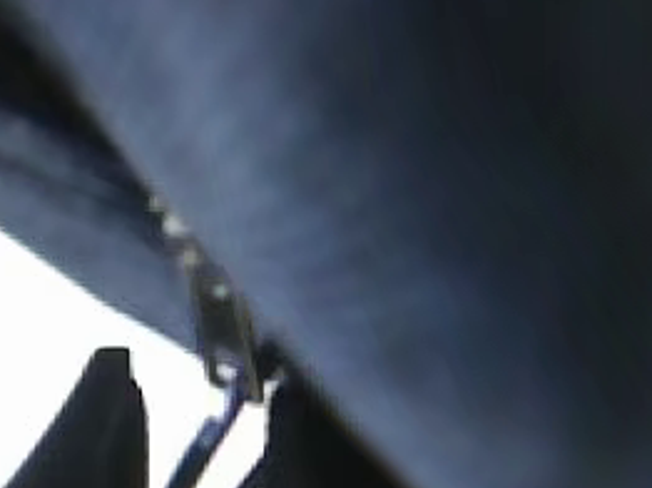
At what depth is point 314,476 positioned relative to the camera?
0.093 m

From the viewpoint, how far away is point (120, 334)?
0.779 ft

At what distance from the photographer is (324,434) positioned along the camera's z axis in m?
0.099

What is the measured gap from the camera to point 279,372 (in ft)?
0.359
